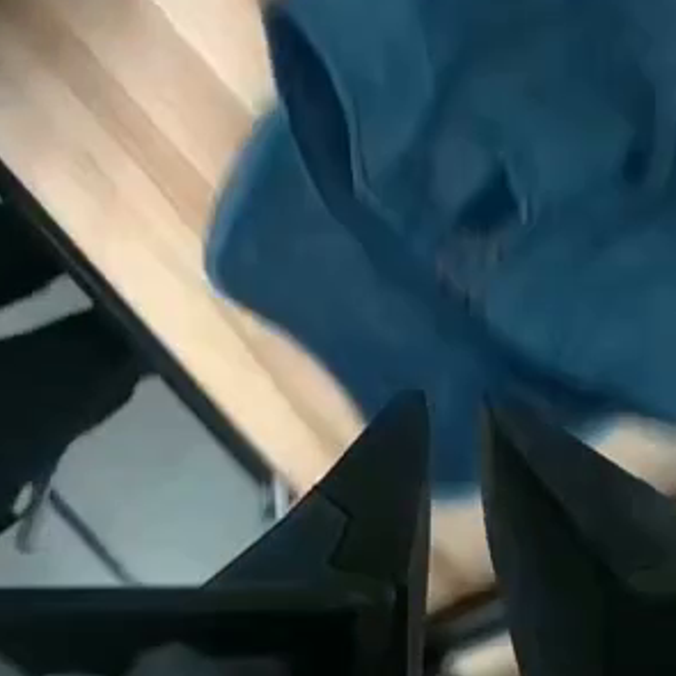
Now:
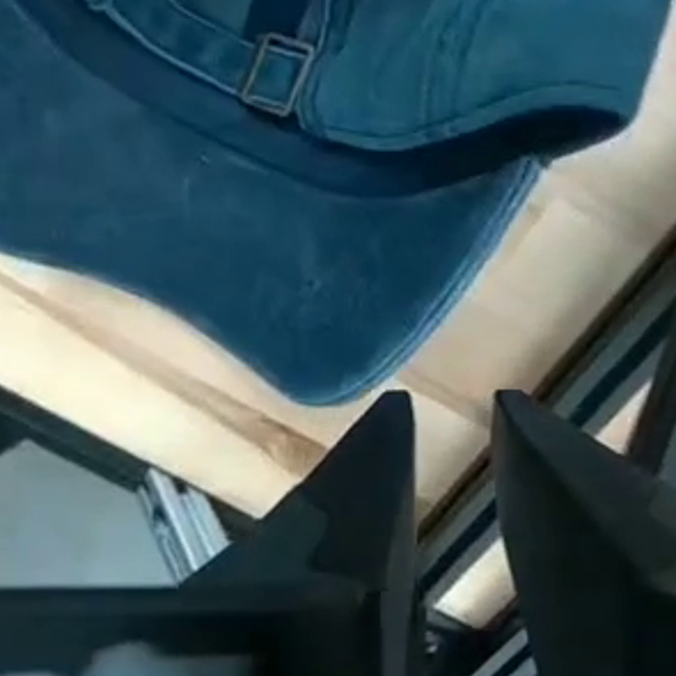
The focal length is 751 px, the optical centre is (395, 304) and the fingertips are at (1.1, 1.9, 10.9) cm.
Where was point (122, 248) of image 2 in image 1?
[317, 330]
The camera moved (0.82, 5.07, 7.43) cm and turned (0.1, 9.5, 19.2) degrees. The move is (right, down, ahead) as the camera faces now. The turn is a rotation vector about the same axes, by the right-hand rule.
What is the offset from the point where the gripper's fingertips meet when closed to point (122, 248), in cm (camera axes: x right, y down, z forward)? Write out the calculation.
Match in image 1: (317, 330)
Lens distortion: small
Without the rotation = (317, 330) rotated by (-0.1, -9.5, -19.2) degrees = (204, 378)
Disparity in y = 378 − 248 = 130 px
Pixels from centre = 378 − 304 = 74 px
Depth = (focal length × move down − pixels from centre × move ahead) ÷ disparity = (751 × 5.07 − 74 × 7.43) ÷ 130 = (3807.57 − 549.82) ÷ 130 = 3257.75 ÷ 130 = 25.1 cm
Right of the camera = (x − centre x) × depth ÷ focal length = (122 − 395) × 25.1 ÷ 751 = -9.1 cm
Down from the camera = (y − centre y) × depth ÷ focal length = (248 − 304) × 25.1 ÷ 751 = -1.9 cm
Offset = (right, down, depth) − fingertips = (-9.1, -1.9, 25.1) − (1.1, 1.9, 10.9) = (-10.2, -3.8, 14.2) cm
If I closed now, would that point be between the fingertips? no
